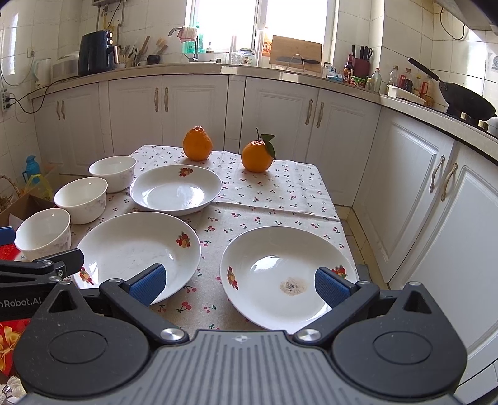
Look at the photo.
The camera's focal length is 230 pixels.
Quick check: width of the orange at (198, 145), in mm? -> Best guess: 80 mm.
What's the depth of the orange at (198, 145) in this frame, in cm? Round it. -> The depth is 60 cm.
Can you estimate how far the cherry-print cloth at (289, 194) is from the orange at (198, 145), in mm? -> They're about 274 mm apart.
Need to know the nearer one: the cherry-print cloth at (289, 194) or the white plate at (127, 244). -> The white plate, it seems.
